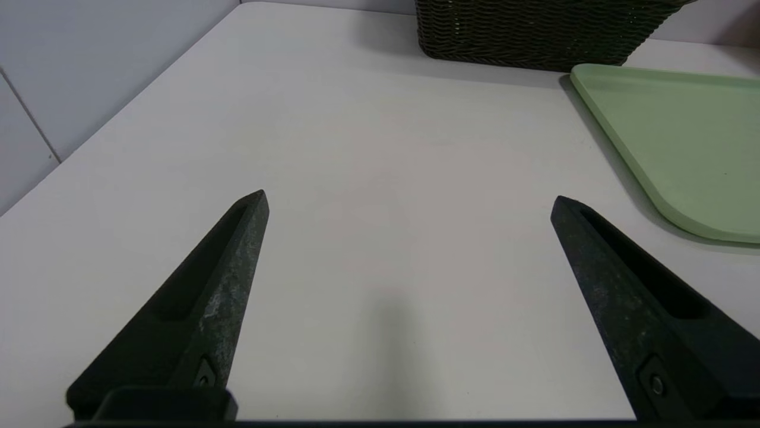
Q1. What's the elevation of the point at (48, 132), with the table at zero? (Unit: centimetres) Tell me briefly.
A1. Its height is 1.8 centimeters.

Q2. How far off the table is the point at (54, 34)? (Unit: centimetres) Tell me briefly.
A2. Its height is 6.8 centimeters.

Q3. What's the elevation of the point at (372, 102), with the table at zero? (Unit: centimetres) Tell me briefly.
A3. It's 0.0 centimeters up.

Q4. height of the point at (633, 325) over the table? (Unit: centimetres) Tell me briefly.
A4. Its height is 10.5 centimeters.

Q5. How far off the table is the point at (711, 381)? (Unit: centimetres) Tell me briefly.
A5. Its height is 11.6 centimeters.

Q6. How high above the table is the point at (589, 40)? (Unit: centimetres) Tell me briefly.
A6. It's 4.1 centimeters up.

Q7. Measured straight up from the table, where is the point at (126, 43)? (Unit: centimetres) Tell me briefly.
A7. It's 3.8 centimeters up.

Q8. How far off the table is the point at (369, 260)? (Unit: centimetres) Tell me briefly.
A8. Its height is 0.0 centimeters.

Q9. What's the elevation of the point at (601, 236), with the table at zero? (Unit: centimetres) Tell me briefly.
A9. It's 10.7 centimeters up.

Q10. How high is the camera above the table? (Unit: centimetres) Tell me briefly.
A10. It's 17.5 centimeters up.

